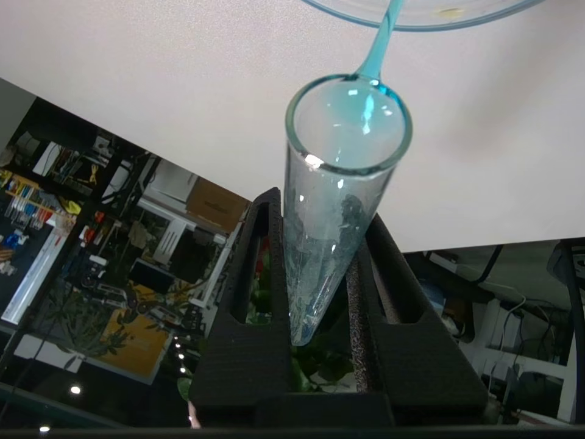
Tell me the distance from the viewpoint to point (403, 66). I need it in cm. About 16.6 centimetres
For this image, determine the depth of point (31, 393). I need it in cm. About 284.8 centimetres
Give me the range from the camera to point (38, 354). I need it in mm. About 2882 millimetres
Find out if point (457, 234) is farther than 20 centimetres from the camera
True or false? True
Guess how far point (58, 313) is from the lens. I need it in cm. About 292.9 centimetres
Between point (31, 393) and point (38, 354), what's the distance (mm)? About 284 millimetres
